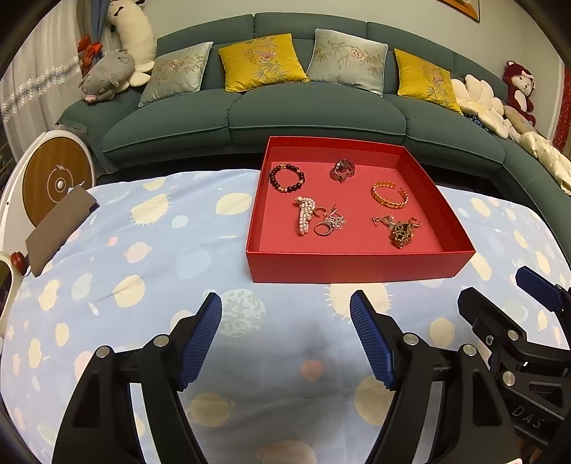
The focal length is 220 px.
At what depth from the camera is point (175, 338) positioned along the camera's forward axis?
74 millimetres

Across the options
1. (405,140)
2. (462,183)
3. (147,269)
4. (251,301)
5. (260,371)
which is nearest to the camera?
(260,371)

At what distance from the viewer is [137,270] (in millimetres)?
223

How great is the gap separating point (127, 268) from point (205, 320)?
211 mm

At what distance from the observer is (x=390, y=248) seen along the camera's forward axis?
0.245 m

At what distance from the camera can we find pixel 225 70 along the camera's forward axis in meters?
0.891

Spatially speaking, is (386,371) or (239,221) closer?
(386,371)

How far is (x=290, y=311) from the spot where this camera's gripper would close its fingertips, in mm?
74

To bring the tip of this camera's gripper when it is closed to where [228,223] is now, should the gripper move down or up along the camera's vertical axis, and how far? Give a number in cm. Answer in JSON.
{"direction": "up", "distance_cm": 5.5}

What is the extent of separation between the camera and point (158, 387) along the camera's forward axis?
4.8 cm

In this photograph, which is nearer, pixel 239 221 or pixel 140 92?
pixel 239 221

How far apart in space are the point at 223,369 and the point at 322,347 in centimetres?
8.8

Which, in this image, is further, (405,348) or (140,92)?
(140,92)

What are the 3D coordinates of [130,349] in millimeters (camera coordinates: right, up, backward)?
(-156, -109, -161)

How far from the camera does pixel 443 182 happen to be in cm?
102.3

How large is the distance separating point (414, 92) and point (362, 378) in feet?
4.303

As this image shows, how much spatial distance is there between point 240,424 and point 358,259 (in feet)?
0.566

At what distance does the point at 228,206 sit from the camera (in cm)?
29.4

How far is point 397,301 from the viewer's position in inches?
7.85

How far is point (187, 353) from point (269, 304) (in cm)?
13.6

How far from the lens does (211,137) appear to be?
774 mm

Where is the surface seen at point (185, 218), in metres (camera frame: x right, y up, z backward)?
(-0.139, 0.030, -0.281)

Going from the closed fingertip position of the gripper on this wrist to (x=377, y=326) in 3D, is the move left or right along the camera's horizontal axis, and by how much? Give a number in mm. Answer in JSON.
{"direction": "right", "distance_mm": 38}

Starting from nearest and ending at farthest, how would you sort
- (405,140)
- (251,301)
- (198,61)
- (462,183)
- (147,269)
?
1. (251,301)
2. (147,269)
3. (405,140)
4. (198,61)
5. (462,183)

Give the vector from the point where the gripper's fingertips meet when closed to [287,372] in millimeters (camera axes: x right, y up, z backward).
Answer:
(1, -74, -30)

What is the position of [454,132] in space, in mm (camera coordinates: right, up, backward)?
(750, 480, -685)

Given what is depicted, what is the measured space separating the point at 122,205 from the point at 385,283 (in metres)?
0.411
